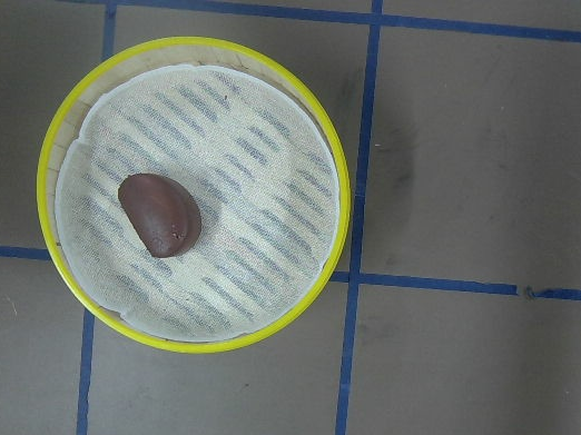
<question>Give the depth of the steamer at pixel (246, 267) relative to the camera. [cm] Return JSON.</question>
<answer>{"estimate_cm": 40.4}</answer>
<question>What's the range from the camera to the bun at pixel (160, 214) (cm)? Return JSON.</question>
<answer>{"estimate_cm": 35.8}</answer>
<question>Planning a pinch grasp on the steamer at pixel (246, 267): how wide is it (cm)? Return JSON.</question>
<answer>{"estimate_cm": 22.7}</answer>
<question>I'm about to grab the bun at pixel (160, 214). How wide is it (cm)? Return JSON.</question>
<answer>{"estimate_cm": 4.6}</answer>
